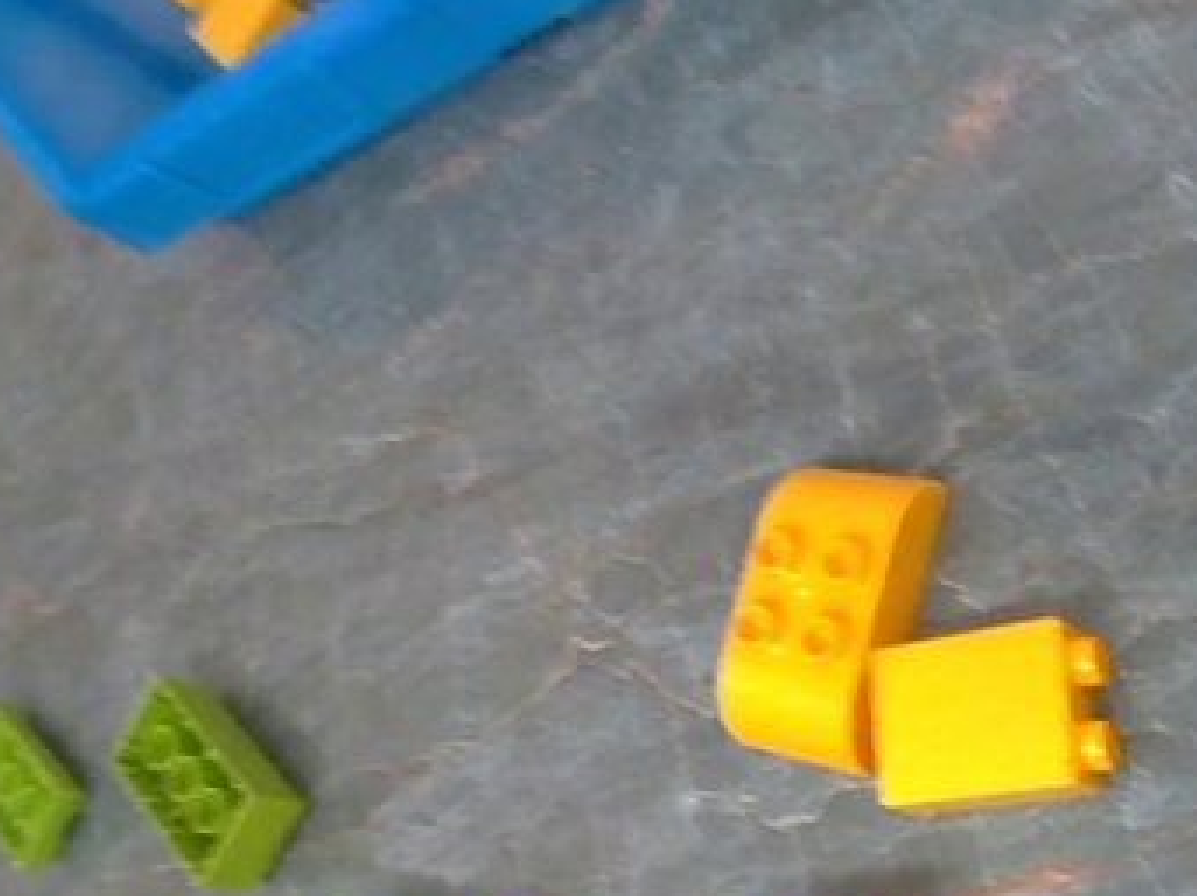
Operator: Which would survive longer if the image were gradually cropped from the left: the orange lego at (845, 540) or the green brick at (215, 796)?
Robot: The orange lego
Operator: If this image were projected onto a thin screen and watched from behind the screen, would the green brick at (215, 796) appear to the left or right of the orange lego at (845, 540)?
Robot: Right
